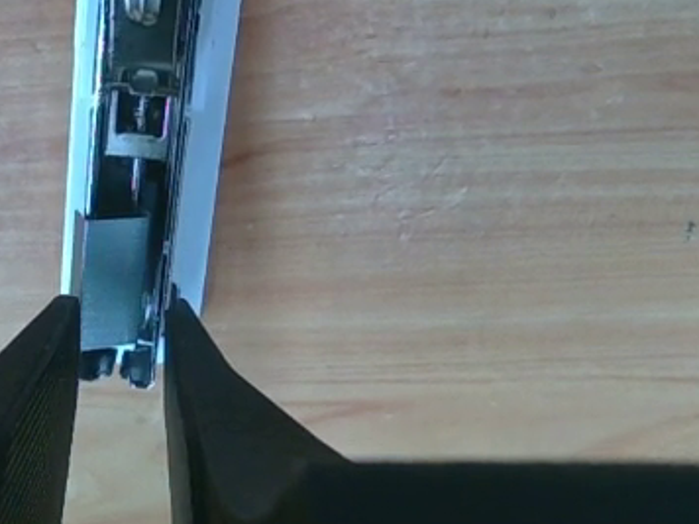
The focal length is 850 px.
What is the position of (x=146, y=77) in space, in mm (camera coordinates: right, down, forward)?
(-33, -30, 132)

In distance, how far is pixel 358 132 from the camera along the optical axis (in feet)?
0.562

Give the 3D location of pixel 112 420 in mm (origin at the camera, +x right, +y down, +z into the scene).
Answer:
(-55, 38, 195)

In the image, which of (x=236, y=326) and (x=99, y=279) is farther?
(x=236, y=326)

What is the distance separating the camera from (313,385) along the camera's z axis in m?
0.196

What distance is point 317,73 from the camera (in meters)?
0.165

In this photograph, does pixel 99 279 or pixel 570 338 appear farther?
pixel 570 338

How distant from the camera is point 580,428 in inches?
8.22

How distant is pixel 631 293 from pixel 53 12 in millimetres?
132

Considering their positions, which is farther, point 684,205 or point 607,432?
point 607,432

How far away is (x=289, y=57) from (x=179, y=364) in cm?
7.7

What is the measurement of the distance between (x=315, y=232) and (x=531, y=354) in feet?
0.182

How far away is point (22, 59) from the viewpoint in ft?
0.510

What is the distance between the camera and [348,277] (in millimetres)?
185

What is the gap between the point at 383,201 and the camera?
17.9 centimetres

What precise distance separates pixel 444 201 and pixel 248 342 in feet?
0.171

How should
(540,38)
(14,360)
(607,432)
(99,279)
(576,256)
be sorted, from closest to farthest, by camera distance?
(14,360), (99,279), (540,38), (576,256), (607,432)

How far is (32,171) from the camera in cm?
16.6

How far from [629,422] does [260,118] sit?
0.109 m

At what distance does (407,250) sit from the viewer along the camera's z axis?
18.4 centimetres

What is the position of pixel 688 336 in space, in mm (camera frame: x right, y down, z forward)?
(70, 15, 201)

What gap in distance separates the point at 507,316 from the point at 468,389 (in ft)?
0.064

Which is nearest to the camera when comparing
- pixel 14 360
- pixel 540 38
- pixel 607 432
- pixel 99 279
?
pixel 14 360
